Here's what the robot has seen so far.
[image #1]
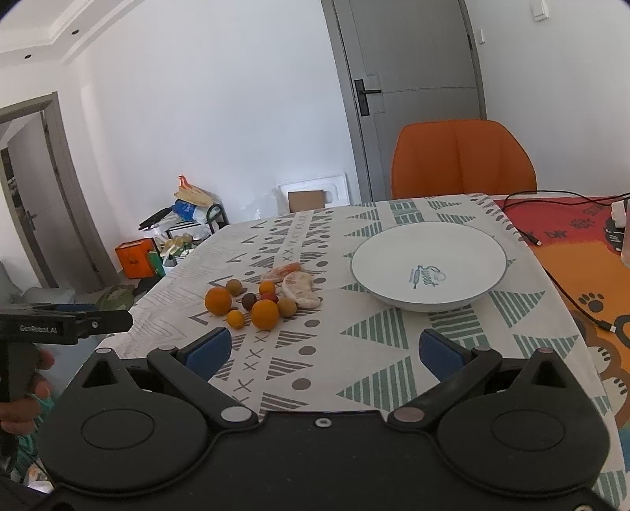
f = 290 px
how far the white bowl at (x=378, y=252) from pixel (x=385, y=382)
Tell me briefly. About 21.3 cm, straight-line.
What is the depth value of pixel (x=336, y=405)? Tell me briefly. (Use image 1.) Maybe 24.3 cm.
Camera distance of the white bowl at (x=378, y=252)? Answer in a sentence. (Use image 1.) The camera is 42.5 cm from the white bowl at (x=378, y=252).
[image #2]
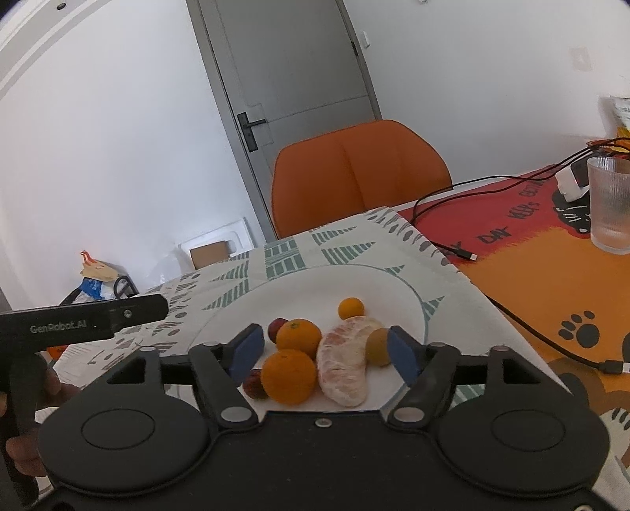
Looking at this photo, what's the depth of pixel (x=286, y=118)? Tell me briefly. About 150.6 cm.
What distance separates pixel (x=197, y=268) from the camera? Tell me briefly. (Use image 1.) 55.7 cm from the camera.
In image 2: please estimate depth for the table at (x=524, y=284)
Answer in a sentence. I'd say 24.4 cm.
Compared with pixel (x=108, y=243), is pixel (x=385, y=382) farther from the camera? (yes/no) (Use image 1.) no
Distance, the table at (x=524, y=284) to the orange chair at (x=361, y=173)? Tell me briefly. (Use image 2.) Straight line: 59.4 cm.
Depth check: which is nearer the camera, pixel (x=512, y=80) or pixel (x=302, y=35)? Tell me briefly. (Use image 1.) Closer: pixel (x=512, y=80)
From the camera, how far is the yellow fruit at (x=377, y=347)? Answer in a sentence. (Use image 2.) That's 20.1 cm.
